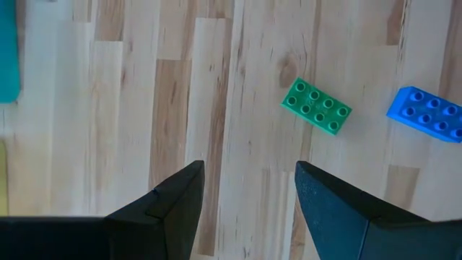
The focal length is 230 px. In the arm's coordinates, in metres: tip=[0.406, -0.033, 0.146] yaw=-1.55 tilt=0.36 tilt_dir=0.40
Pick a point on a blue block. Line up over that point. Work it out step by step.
Blue block: at (424, 111)
Where the gripper would land: (261, 146)
Gap right in the image ≈ 0.158 m
Gap up in the image ≈ 0.036 m
Image right, in the arm's axes = (cos(yaw), sin(yaw)) = (cos(-1.55), sin(-1.55)) = (0.021, -1.000)
Image up, in the arm's axes = (-sin(yaw), cos(yaw)) = (1.000, 0.021)
Move = gap right × image right + gap up × image up = 0.158 × (0.021, -1.000) + 0.036 × (1.000, 0.021) = (0.039, -0.157) m
Goal = tip + move = (0.406, -0.033) + (0.039, -0.157) = (0.445, -0.190) m
Distance to move = √(0.039² + (-0.157)²) = 0.162 m
Lined up before the move (within 0.02 m)? 0.162 ≥ 0.02, so no
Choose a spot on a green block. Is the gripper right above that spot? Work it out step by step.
Green block: at (307, 101)
Where the gripper would land: (261, 146)
Gap right in the image ≈ 0.047 m
Gap up in the image ≈ 0.048 m
Image right, in the arm's axes = (cos(yaw), sin(yaw)) = (cos(-1.55), sin(-1.55)) = (0.021, -1.000)
Image up, in the arm's axes = (-sin(yaw), cos(yaw)) = (1.000, 0.021)
Move = gap right × image right + gap up × image up = 0.047 × (0.021, -1.000) + 0.048 × (1.000, 0.021) = (0.049, -0.046) m
Goal = tip + move = (0.406, -0.033) + (0.049, -0.046) = (0.455, -0.079) m
Distance to move = √(0.049² + (-0.046)²) = 0.067 m
Lined up (within 0.02 m)? 0.067 ≥ 0.02, so no
